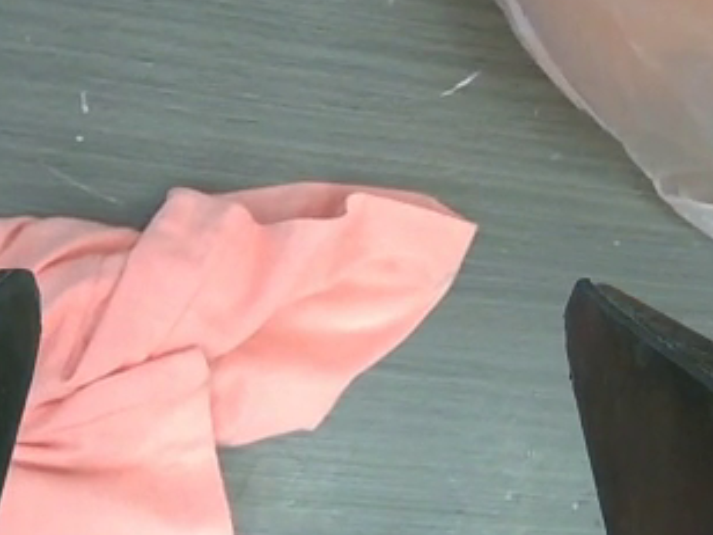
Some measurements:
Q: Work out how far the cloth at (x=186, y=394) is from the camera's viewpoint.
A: about 37.9 centimetres
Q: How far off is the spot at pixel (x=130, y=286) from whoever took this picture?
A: about 37.1 centimetres
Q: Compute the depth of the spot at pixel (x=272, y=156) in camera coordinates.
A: about 43.6 centimetres
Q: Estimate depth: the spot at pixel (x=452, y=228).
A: about 43.5 centimetres
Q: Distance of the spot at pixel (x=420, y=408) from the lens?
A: about 44.3 centimetres
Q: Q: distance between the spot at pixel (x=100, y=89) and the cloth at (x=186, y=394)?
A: about 15.2 centimetres
